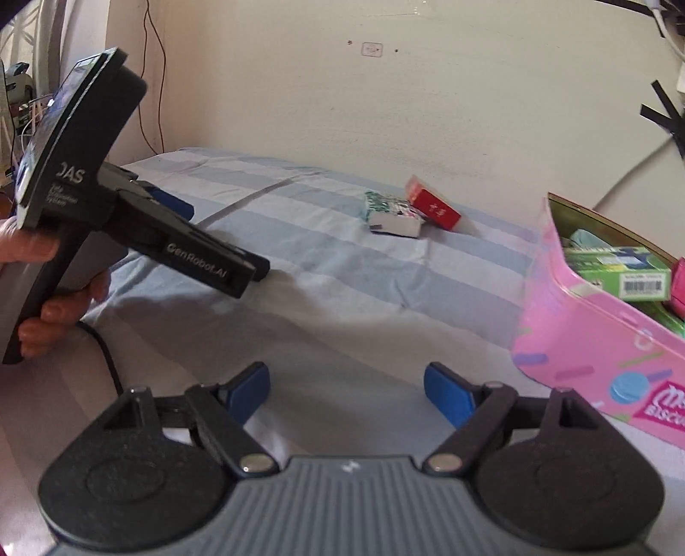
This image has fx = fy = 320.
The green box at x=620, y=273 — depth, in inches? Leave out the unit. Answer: 7.0
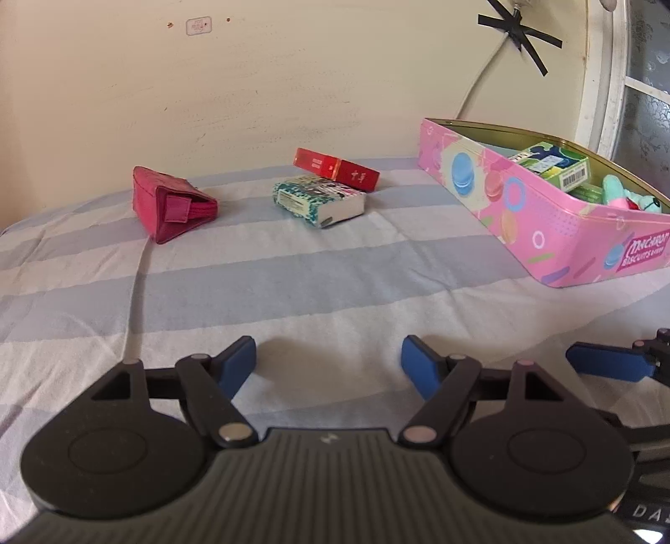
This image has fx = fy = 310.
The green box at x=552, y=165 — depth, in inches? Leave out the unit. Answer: 9.2
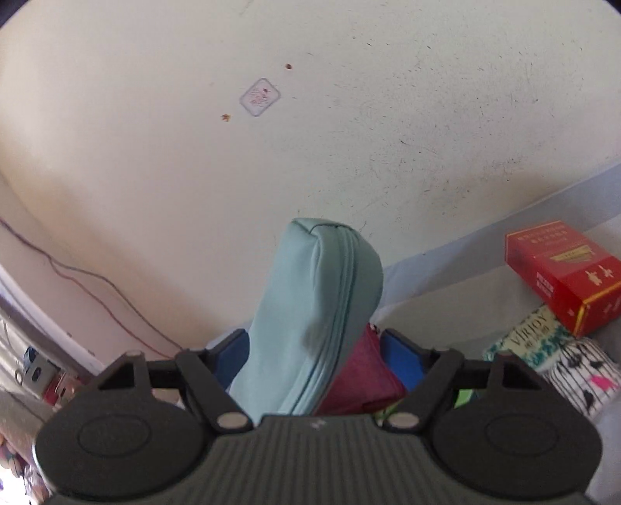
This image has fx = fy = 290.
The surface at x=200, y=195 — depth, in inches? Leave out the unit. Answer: 11.7
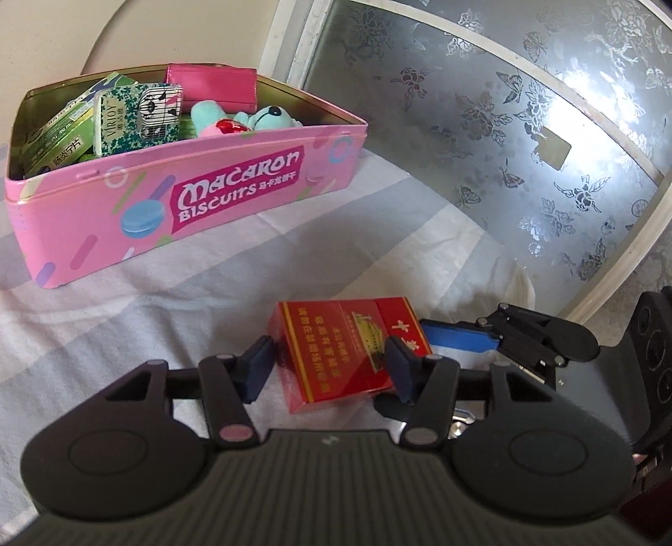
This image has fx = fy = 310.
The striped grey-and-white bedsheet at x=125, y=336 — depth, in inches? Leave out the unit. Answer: 5.3
